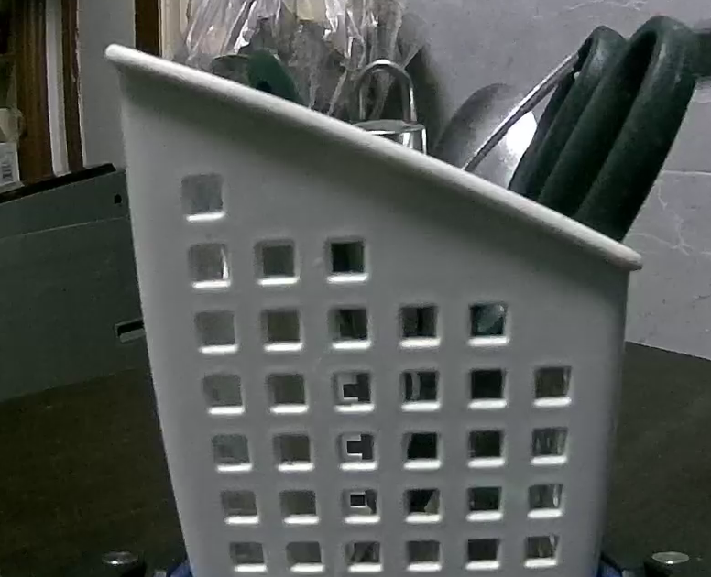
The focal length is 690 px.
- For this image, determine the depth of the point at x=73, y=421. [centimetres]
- about 41.7 cm
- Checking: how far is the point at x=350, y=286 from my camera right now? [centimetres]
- about 8.2 cm
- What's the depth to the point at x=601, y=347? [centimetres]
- about 8.1 cm
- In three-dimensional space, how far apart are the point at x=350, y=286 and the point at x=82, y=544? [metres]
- about 0.248 m
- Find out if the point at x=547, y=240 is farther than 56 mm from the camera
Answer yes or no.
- yes
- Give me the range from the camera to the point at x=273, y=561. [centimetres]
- about 9.1 cm
